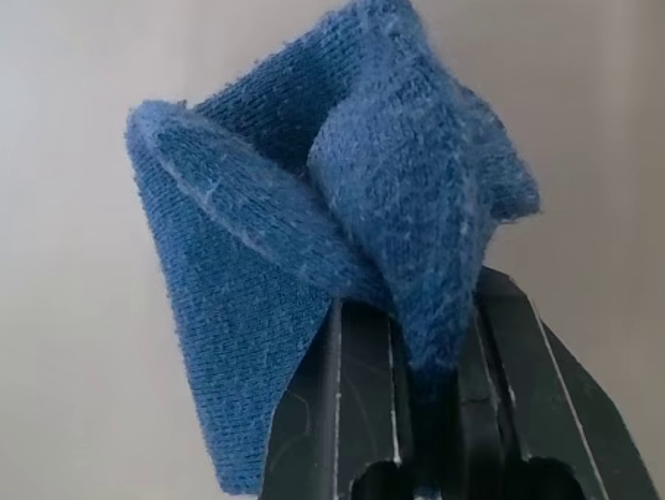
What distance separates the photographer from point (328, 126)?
0.295ft

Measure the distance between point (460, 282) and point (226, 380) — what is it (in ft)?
0.19

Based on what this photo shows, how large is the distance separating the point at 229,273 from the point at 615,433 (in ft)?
0.22

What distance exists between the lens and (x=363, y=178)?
0.246 ft

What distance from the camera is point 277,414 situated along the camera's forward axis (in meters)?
0.06

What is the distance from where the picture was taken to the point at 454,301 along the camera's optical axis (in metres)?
0.07

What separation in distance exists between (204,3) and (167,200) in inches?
4.49

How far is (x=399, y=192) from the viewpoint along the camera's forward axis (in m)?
0.07

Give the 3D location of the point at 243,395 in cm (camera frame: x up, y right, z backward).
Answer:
(-2.6, -1.6, -10.6)

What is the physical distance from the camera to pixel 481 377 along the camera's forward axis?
0.06m

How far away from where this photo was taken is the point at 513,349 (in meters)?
0.07

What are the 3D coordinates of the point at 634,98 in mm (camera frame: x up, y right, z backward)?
(37, 74, -135)

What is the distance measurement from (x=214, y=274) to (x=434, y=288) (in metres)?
0.05

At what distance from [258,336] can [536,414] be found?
0.06 m

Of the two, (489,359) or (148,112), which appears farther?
(148,112)

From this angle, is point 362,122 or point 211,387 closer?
point 362,122

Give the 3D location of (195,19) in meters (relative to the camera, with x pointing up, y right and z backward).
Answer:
(0.077, -0.046, -0.191)

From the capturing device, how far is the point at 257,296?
10.2 cm

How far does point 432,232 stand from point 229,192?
0.108 feet

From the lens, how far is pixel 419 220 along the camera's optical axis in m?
0.07

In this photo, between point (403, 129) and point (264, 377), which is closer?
point (403, 129)
